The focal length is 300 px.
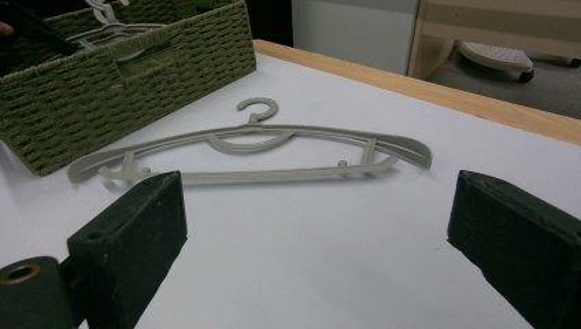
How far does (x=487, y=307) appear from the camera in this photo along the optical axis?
0.702 ft

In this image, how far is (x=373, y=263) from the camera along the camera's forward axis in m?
0.249

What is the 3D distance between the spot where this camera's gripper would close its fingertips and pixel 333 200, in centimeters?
19.8

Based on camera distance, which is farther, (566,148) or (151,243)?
(566,148)

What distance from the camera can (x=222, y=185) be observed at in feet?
1.104

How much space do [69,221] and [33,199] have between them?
76 mm

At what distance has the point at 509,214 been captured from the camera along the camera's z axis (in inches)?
2.90

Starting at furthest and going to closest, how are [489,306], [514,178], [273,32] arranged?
[273,32], [514,178], [489,306]

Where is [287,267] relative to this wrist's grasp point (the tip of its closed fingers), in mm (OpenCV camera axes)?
(-11, 82, 141)

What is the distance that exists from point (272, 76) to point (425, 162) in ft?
1.046

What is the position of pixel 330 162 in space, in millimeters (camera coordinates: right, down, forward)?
(48, -2, 347)

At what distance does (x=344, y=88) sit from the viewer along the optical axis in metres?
0.473

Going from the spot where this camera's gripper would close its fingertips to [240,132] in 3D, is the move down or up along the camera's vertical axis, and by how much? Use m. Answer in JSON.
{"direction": "up", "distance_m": 0.050}

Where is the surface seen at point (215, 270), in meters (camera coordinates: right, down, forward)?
(-0.064, 0.092, 0.258)

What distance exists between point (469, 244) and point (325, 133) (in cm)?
29.9

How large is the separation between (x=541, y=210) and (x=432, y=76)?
1860 mm

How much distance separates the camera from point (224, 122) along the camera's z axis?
0.433m

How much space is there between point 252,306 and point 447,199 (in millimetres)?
208

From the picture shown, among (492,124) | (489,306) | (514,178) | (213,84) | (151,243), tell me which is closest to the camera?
(151,243)

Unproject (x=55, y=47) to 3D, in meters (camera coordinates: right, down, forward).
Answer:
(-0.372, -0.186, 0.470)

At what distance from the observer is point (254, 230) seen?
286 millimetres

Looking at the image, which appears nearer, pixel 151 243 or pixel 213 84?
pixel 151 243

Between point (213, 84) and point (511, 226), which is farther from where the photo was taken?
point (213, 84)

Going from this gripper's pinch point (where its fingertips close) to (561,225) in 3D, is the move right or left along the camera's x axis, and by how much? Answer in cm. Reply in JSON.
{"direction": "right", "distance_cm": 5.0}

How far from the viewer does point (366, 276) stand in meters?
0.241

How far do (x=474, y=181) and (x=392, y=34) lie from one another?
5.068ft

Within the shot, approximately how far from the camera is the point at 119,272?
0.061 metres
